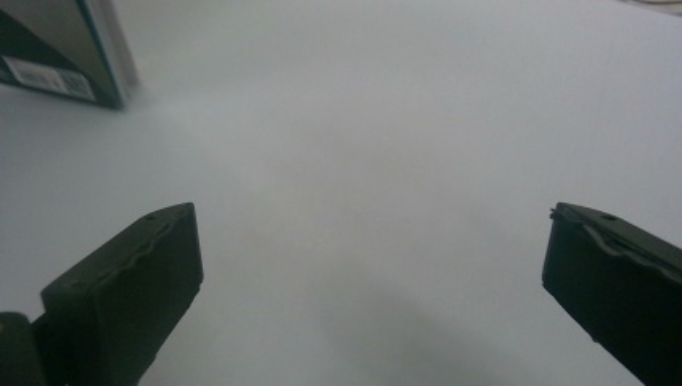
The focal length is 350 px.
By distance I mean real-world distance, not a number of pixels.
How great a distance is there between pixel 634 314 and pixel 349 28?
0.779ft

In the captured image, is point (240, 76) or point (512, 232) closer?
point (512, 232)

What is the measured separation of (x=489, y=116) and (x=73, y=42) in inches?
8.74

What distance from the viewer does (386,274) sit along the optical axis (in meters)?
0.146

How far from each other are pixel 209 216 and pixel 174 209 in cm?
8.6

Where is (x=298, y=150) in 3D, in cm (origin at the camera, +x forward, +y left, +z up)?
(18.3, 2.2, 2.2)

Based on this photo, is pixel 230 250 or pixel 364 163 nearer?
pixel 230 250

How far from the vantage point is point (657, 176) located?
176mm

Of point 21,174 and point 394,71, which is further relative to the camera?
point 394,71

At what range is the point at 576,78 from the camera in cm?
21.9

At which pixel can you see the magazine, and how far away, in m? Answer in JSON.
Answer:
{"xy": [69, 55], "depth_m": 0.177}

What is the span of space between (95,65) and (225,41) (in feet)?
0.278

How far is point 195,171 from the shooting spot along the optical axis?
0.175 meters

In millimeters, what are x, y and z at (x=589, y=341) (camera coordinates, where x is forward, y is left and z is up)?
(132, -95, -57)

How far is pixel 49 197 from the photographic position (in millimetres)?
165

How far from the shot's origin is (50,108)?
0.198m

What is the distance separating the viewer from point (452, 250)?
152 mm

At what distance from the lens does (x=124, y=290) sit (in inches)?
2.36
